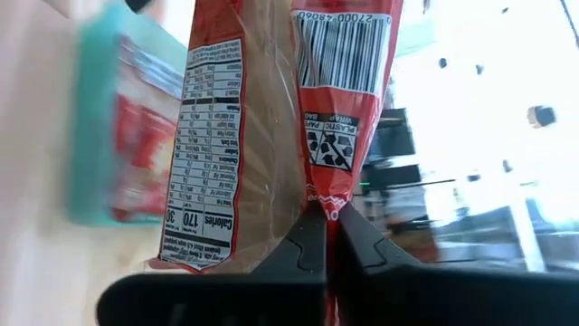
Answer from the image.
1. What's the depth of pixel (x=374, y=26) in this frame, in m? A rough figure will do.
Around 0.1 m.
2. Work out how far pixel (x=451, y=39) is from the camera's viewpoint. Report lengths in m. A rough figure will do.
Approximately 4.0 m.
3. Could you tell me how far apart pixel (x=463, y=139) and pixel (x=451, y=39) really are, in m? A rough figure will do.
About 1.5 m apart.
4. Camera distance of pixel (x=463, y=139), in m? A rough figure will do.
Roughly 3.6 m from the viewpoint.
5. What depth does the camera see pixel (x=527, y=225) at, in m? A rough figure will do.
I'd estimate 3.1 m.
6. Which one's further back, pixel (x=457, y=45) or pixel (x=479, y=288)?
Pixel (x=457, y=45) is the more distant one.
